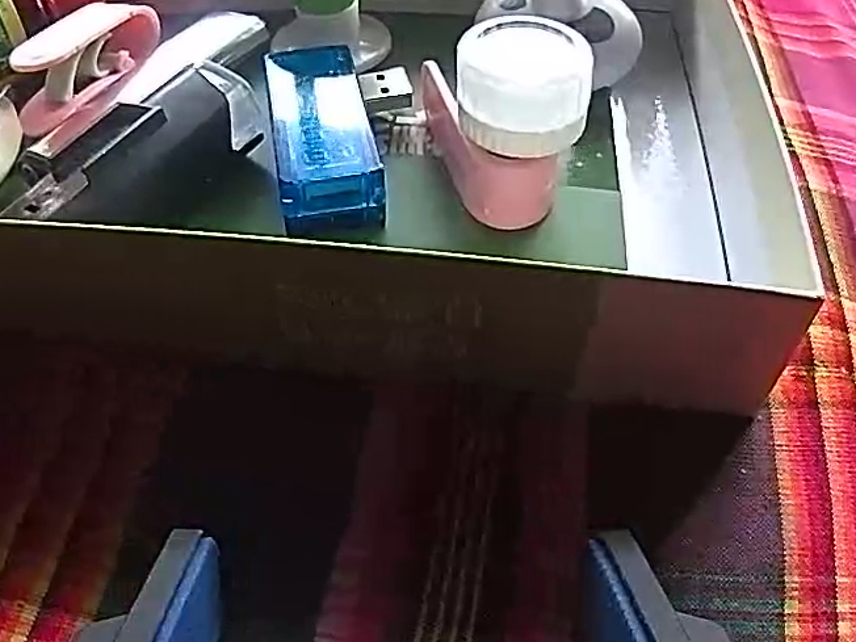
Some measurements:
- the shallow green box at 700,303 distance to camera: 11.9 centimeters
- depth of the white cap at 525,72: 15.0 centimeters
- the white cap at 525,72 width (real): 2.7 centimeters
- true distance the shallow green box at 700,303 to the white cap at 525,72: 6.0 centimeters
